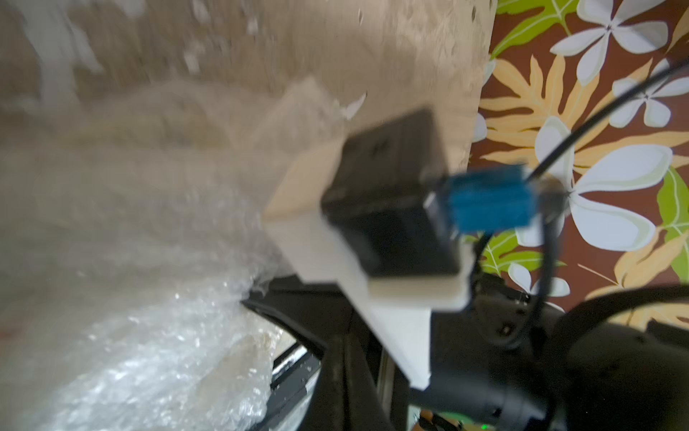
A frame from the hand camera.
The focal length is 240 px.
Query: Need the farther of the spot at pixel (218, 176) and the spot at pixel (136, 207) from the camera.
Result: spot at pixel (218, 176)
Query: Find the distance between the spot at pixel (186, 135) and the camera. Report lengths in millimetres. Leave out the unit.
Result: 123
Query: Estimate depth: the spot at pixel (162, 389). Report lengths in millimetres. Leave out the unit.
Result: 133
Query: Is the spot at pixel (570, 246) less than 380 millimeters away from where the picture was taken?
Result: No
